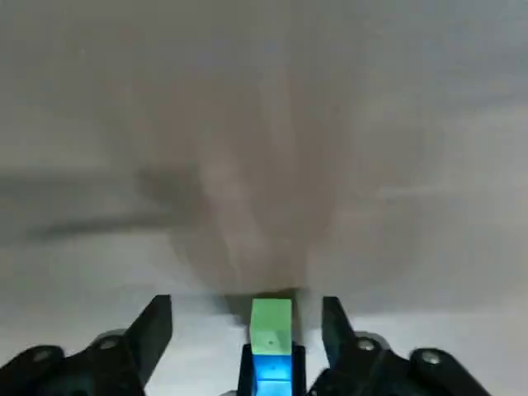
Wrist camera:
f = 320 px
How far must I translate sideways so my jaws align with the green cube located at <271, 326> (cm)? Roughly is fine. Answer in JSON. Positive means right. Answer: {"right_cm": 1}
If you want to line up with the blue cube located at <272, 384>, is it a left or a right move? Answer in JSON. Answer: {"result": "right"}
